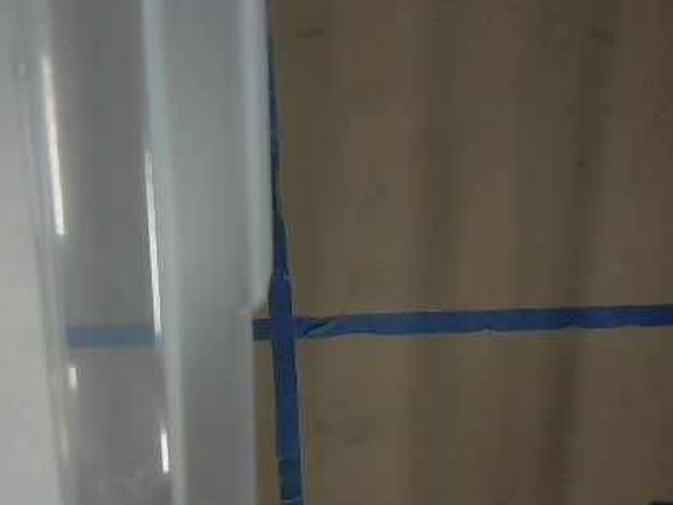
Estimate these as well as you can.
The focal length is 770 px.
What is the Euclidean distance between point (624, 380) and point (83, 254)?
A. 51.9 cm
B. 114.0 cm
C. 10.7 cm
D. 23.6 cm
D
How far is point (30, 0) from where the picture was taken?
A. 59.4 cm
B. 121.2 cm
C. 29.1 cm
C
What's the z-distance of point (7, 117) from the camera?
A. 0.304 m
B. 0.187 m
A
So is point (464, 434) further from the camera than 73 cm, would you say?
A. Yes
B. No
B
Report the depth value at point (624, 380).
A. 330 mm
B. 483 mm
A
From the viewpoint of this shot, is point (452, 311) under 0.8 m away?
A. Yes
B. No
A
